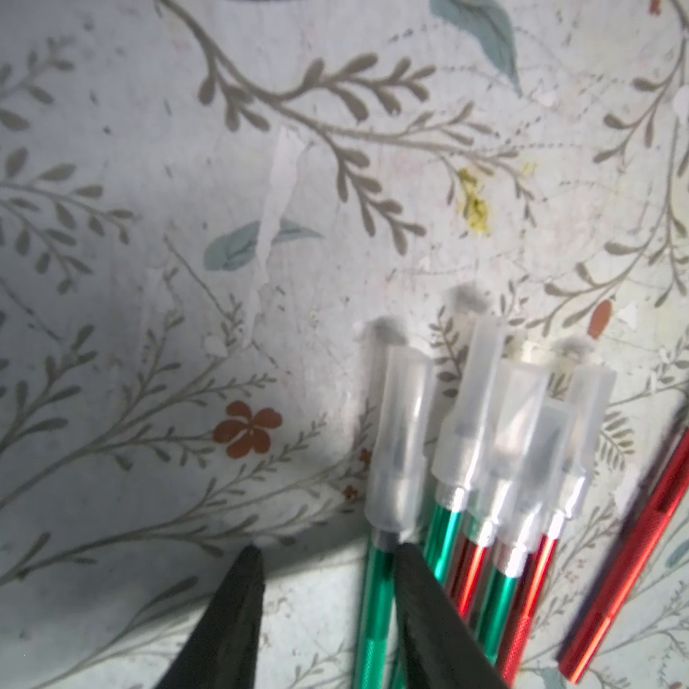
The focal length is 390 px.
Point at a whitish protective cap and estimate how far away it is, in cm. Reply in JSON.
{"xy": [400, 465], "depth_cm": 9.5}
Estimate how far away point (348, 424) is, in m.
0.10
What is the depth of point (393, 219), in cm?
8.6
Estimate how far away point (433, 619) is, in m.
0.07
